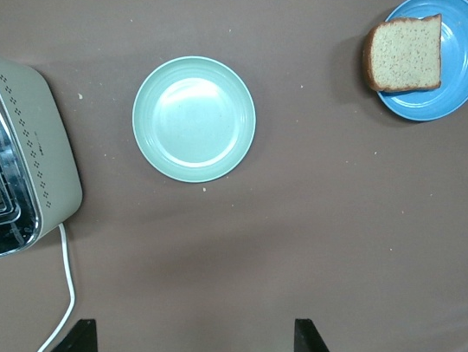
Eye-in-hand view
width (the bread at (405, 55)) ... 12.9 centimetres
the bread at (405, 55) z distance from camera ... 52.6 centimetres
